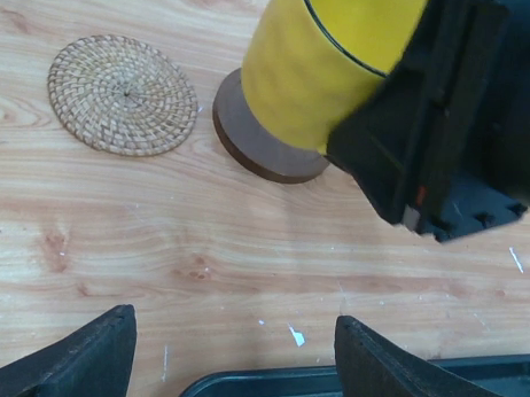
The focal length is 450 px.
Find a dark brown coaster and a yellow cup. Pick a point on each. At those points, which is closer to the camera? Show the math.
Dark brown coaster: pixel (273, 160), depth ≈ 34.7 cm
Yellow cup: pixel (325, 45), depth ≈ 19.5 cm
Comparison: 19.5 < 34.7
Answer: yellow cup
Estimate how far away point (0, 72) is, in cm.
30.4
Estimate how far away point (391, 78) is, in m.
0.185
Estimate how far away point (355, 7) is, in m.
0.245
